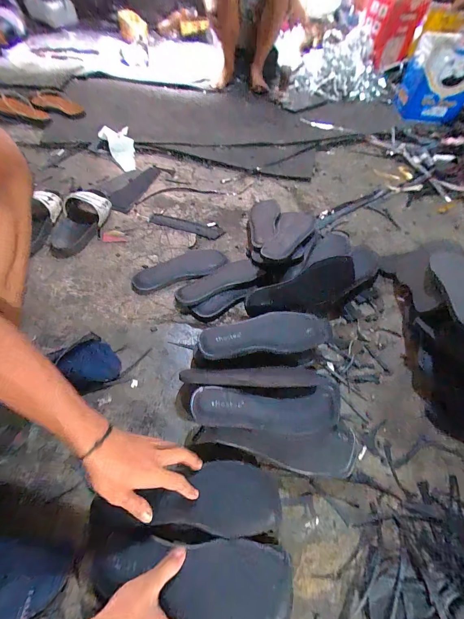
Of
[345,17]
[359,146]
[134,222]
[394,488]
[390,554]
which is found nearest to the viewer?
[390,554]

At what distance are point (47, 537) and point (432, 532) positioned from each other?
570 mm

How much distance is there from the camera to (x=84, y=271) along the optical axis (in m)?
0.70

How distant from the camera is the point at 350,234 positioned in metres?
0.86

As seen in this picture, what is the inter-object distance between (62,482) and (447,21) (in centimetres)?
228.4

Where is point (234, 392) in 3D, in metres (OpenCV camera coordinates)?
(0.004, 0.137, 0.467)

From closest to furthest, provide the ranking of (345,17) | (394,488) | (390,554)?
(390,554) < (394,488) < (345,17)

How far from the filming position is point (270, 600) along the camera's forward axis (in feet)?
1.18

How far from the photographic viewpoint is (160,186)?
937 mm

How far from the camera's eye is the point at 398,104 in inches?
51.18

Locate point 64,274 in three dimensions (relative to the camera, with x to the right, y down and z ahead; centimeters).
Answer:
(-41.5, -8.6, 69.6)

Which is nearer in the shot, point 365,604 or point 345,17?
point 365,604

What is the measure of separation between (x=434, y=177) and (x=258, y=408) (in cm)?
106.3

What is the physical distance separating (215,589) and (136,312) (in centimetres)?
48.8

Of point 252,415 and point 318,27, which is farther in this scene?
point 318,27

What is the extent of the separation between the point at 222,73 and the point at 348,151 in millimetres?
1186

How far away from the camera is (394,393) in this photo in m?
0.56

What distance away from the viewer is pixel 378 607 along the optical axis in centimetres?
38.5

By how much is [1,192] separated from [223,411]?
42.3cm

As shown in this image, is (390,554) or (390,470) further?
(390,470)

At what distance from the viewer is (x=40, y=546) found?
0.38 m

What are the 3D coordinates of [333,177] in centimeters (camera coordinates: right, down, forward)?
(36.8, -47.7, 101.6)

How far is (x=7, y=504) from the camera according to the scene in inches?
16.53
